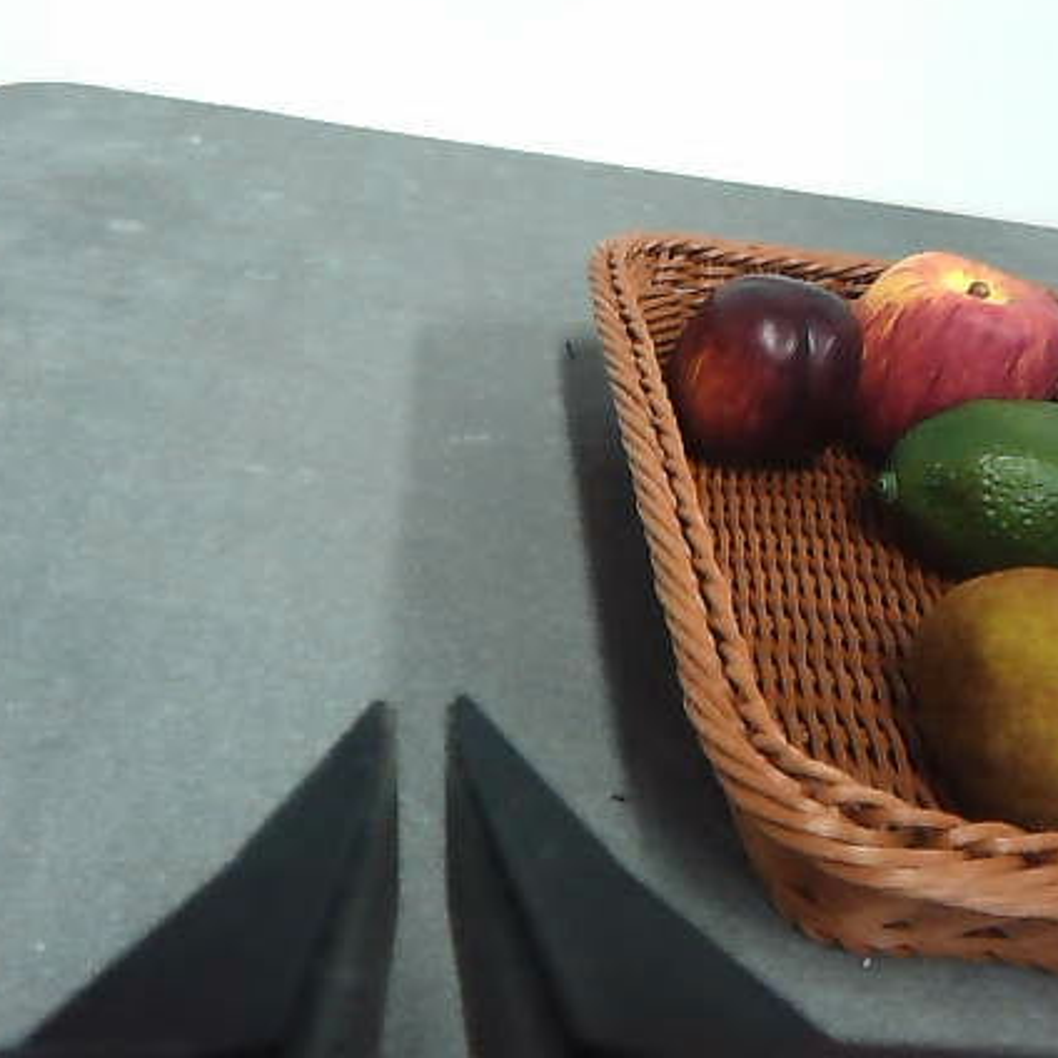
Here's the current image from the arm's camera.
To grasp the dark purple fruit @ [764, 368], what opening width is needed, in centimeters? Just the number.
5.9
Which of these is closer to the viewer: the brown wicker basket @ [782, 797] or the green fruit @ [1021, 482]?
brown wicker basket
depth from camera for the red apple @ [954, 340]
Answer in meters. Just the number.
0.368
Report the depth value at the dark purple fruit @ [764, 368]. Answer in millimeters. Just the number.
364
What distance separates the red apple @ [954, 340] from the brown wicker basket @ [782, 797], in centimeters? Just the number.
22.3
